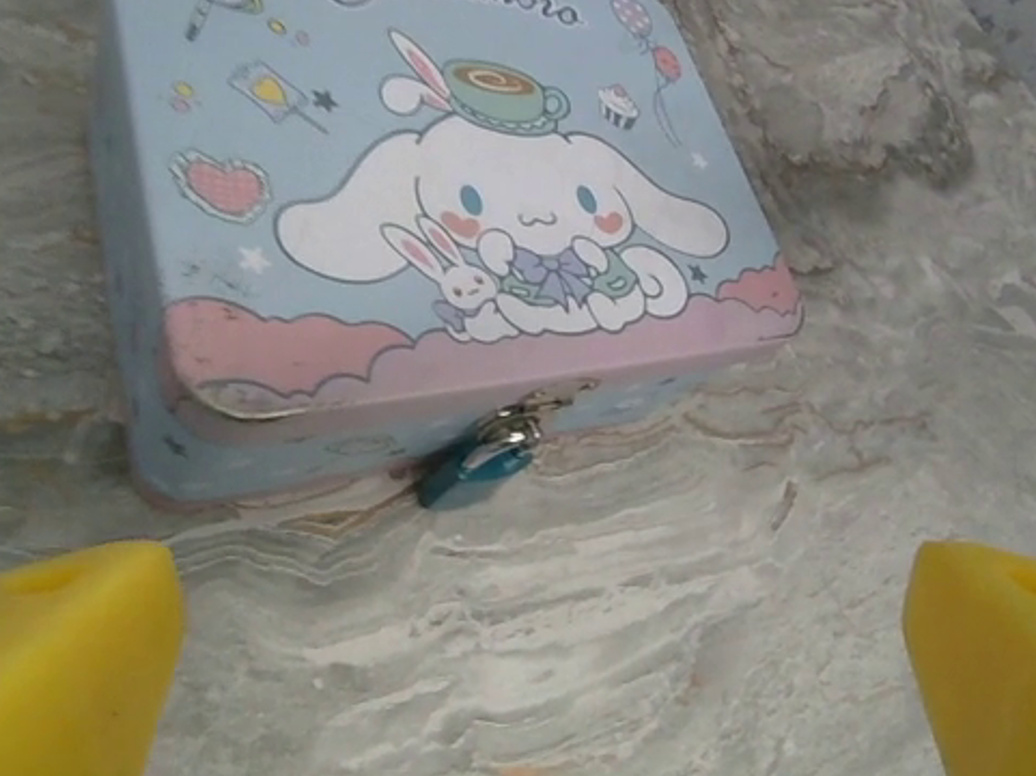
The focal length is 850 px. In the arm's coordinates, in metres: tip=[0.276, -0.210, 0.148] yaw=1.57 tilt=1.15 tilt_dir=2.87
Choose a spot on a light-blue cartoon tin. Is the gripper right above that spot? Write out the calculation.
Light-blue cartoon tin: pixel (434, 162)
Where the gripper would land: (220, 725)
Gap right in the picture ≈ 0.007 m
Gap up in the picture ≈ 0.110 m
Picture right, in the arm's axes = (cos(yaw), sin(yaw)) = (cos(1.57), sin(1.57)) = (0.001, 1.000)
Picture up, in the arm's axes = (-sin(yaw), cos(yaw)) = (-1.000, 0.001)
Move = gap right × picture right + gap up × picture up = 0.007 × (0.001, 1.000) + 0.110 × (-1.000, 0.001) = (-0.110, 0.007) m
New position = tip + move = (0.276, -0.210) + (-0.110, 0.007) = (0.166, -0.203) m
Length of the move = √((-0.110)² + 0.007²) = 0.110 m
Lined up (within 0.02 m)? 0.110 ≥ 0.02, so no
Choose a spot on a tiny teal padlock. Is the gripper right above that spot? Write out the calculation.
Tiny teal padlock: pixel (479, 460)
Where the gripper would land: (220, 725)
Gap right in the picture ≈ 0.047 m
Gap up in the picture ≈ 0.062 m
Picture right, in the arm's axes = (cos(yaw), sin(yaw)) = (cos(1.57), sin(1.57)) = (0.001, 1.000)
Picture up, in the arm's axes = (-sin(yaw), cos(yaw)) = (-1.000, 0.001)
Move = gap right × picture right + gap up × picture up = 0.047 × (0.001, 1.000) + 0.062 × (-1.000, 0.001) = (-0.062, 0.047) m
New position = tip + move = (0.276, -0.210) + (-0.062, 0.047) = (0.214, -0.163) m
Length of the move = √((-0.062)² + 0.047²) = 0.078 m
Lined up (within 0.02 m)? 0.078 ≥ 0.02, so no
